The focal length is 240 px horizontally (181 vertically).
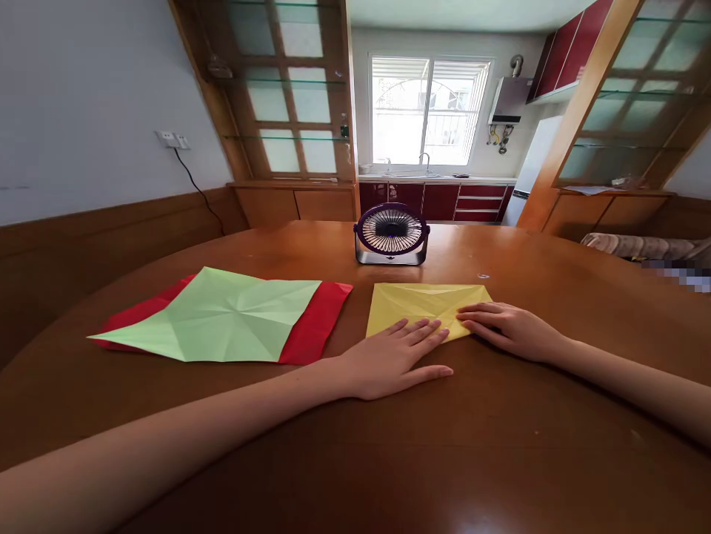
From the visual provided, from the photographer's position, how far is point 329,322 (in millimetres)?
348

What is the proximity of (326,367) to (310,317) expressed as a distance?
0.134 meters

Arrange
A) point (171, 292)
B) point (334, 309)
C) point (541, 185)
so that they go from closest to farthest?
point (334, 309) → point (171, 292) → point (541, 185)

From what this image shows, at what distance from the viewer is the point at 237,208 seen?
5.942ft

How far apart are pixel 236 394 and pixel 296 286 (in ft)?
0.848

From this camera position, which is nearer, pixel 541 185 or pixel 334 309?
pixel 334 309

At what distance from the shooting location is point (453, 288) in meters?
0.418

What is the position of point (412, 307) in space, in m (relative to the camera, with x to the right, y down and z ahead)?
(0.095, 0.088, 0.377)

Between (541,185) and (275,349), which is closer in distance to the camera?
(275,349)

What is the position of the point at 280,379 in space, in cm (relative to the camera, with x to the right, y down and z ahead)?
(-6.7, 13.8, 22.9)

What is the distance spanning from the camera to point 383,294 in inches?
16.33

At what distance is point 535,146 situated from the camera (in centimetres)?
211.8

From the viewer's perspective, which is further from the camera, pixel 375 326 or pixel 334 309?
pixel 334 309

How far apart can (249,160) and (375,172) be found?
1.789 metres

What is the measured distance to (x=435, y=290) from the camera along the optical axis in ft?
1.376

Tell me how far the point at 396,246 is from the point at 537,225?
1.801 m

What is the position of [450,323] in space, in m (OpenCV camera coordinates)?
(0.142, 0.112, 0.335)

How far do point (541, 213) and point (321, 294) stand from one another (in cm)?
200.4

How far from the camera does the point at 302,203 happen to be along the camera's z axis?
1.767m

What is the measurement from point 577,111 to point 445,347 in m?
2.295

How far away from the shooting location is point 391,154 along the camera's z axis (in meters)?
3.194

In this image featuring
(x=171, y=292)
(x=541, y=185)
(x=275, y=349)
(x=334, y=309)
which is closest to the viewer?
(x=275, y=349)

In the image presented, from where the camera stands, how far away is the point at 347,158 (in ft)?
5.538
